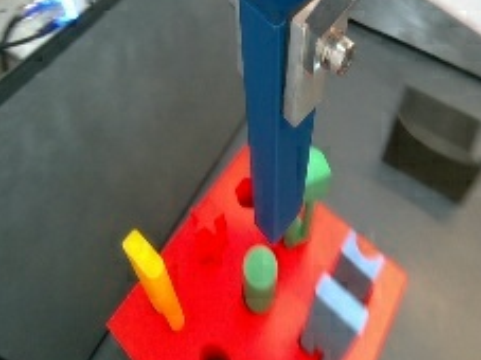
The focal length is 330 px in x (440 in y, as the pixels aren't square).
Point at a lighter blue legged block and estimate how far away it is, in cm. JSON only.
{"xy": [337, 318], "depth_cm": 25.1}
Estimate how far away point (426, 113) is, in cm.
52.5
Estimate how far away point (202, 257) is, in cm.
36.4
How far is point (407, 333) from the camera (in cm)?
38.5
